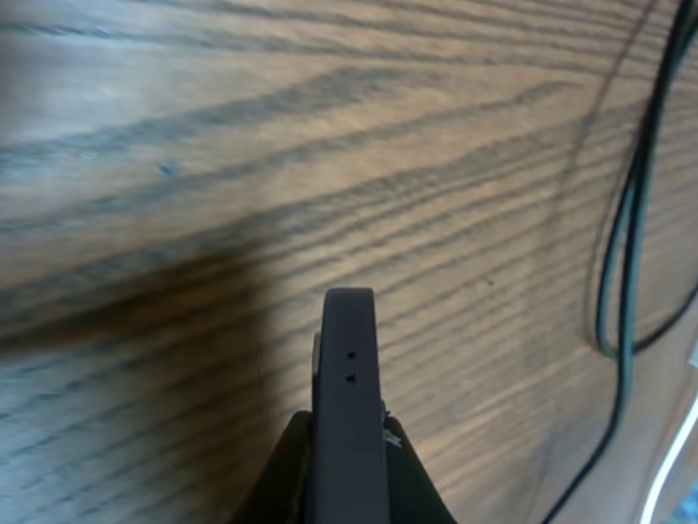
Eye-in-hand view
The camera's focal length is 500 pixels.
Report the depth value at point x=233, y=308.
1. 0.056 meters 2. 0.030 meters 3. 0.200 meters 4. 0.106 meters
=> 4. 0.106 meters
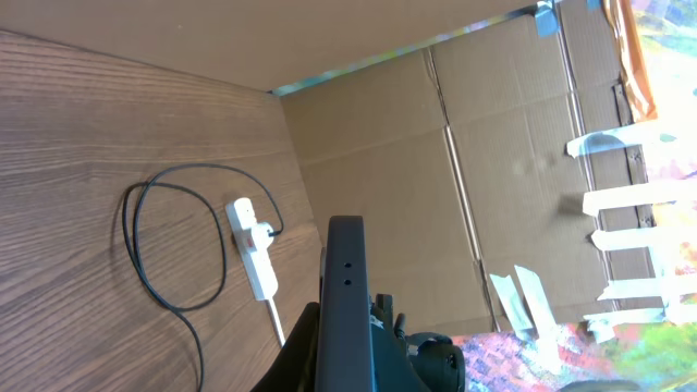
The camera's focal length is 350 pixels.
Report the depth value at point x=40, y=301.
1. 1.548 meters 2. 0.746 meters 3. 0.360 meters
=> 3. 0.360 meters
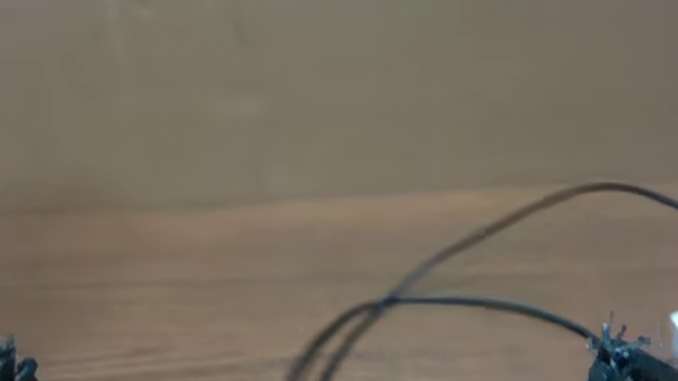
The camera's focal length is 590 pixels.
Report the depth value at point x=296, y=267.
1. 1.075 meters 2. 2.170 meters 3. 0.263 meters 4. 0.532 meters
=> 4. 0.532 meters
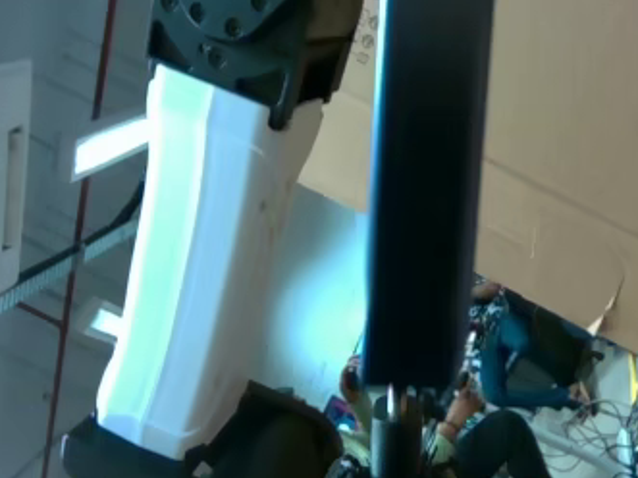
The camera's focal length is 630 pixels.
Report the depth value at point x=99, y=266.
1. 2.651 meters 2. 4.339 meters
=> 2. 4.339 meters
